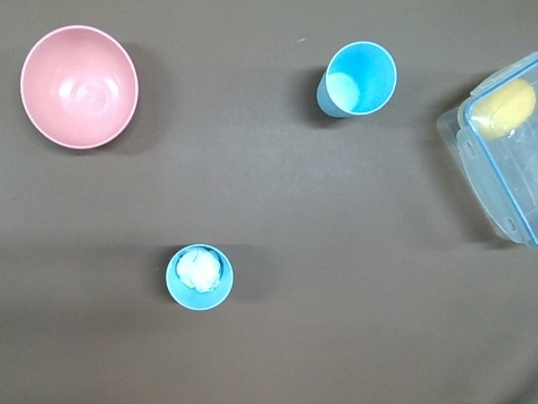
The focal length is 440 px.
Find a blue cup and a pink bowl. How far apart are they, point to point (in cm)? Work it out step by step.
Blue cup: at (358, 82), depth ≈ 53.2 cm
Pink bowl: at (78, 74), depth ≈ 52.8 cm
Offset in the image plane ≈ 33.9 cm
Depth offset = 53.2 - 52.8 = 0.4 cm
Distance = √(offset in the image plane² + depth offset²) = √(33.9² + 0.4²) = 33.9 cm
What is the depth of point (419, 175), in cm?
56.4
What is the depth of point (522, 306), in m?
0.590
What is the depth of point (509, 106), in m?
0.496
